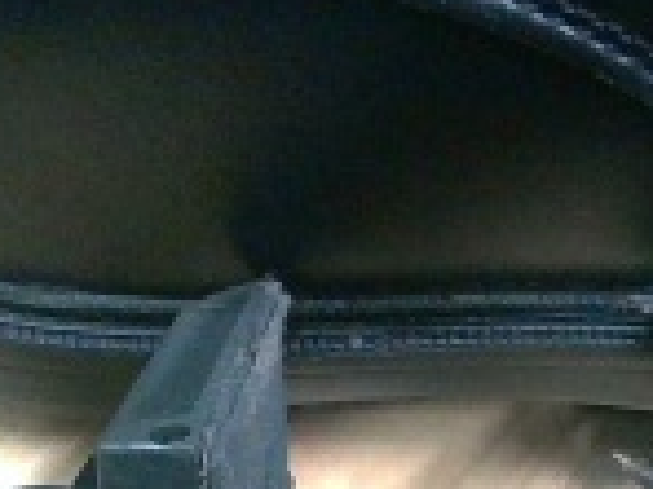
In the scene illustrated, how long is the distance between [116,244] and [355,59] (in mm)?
31

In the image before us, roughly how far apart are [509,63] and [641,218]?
2.1cm

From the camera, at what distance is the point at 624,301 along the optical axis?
98mm

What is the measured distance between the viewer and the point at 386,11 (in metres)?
0.08

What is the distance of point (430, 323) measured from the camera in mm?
100

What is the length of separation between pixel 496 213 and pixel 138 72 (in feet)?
0.13

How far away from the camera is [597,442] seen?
136 millimetres

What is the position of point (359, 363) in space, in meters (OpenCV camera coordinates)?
(0.004, 0.013, 0.102)

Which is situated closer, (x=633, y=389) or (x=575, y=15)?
(x=575, y=15)

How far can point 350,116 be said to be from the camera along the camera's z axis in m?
0.10

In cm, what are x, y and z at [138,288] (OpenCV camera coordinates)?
(-1.9, 0.5, 10.2)

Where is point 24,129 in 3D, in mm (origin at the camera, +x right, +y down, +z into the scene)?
(-33, -12, 109)

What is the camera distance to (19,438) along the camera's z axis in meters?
0.12

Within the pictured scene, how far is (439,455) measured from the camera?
0.14 metres

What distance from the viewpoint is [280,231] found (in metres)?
0.10

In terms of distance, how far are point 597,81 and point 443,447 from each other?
6.7cm

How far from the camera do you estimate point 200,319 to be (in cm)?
9.4

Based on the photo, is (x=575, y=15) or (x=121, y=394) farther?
(x=121, y=394)

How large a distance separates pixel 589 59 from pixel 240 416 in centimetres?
4.3

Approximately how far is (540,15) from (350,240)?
29mm
